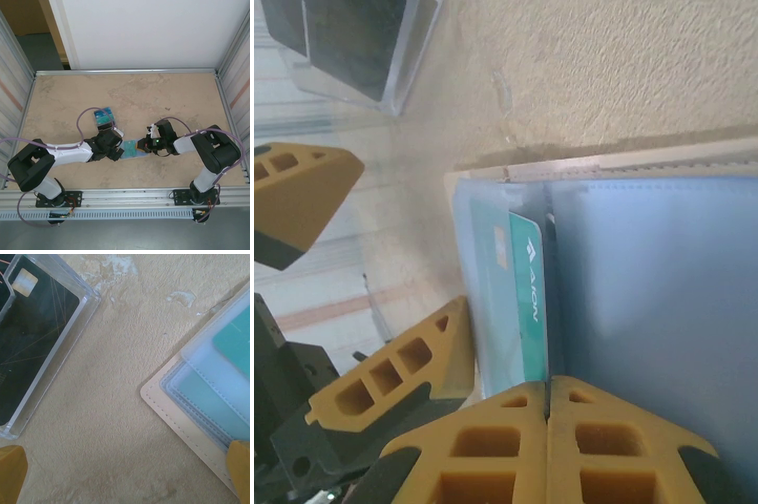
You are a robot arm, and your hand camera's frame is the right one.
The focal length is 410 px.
### what's the in-plane offset to the card holder at pixel (687,315) from the tool tip's line
Give it in centimetres. Write numbers in words.
two centimetres right, three centimetres up

### if the hand moves 0.68 centimetres straight ahead, does it still fall short of the teal card at pixel (529,305)
(Y/N)
Y

### Would the jaws have to travel up or down in the wrist-cam image to be aimed directly at the teal card at pixel (529,305)?
up

### The card holder at pixel (687,315) — depth? Give it in centimetres. Write numbers in words.
seven centimetres

